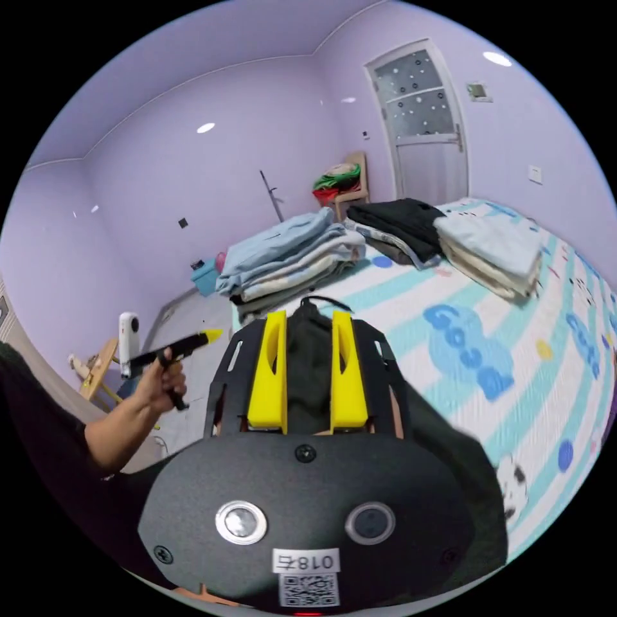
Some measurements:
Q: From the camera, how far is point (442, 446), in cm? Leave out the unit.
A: 12.4
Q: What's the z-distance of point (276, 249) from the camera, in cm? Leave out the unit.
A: 36.1
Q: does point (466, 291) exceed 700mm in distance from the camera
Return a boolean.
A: false
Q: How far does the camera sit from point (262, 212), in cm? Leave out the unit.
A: 193.6
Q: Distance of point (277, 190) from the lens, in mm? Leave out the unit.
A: 1854
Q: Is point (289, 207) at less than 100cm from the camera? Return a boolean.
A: false
